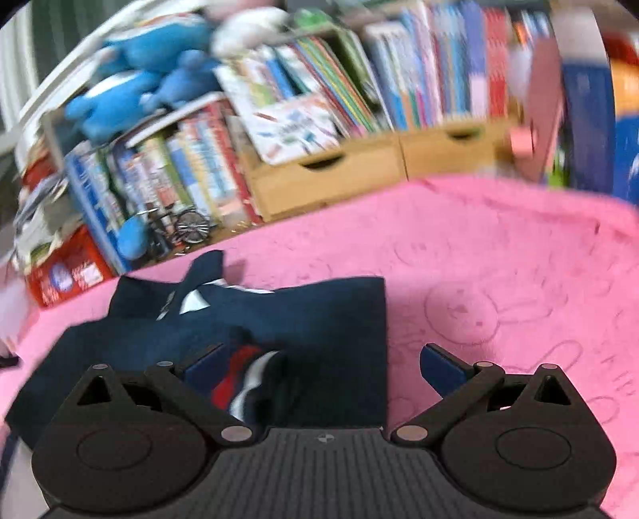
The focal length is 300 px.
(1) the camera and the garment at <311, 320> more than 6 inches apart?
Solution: Yes.
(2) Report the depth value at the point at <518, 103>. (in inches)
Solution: 14.2 inches.
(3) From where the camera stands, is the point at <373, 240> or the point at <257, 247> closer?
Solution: The point at <373, 240>.
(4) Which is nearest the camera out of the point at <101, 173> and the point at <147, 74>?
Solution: The point at <147, 74>.
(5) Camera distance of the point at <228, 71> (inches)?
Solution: 15.7 inches.
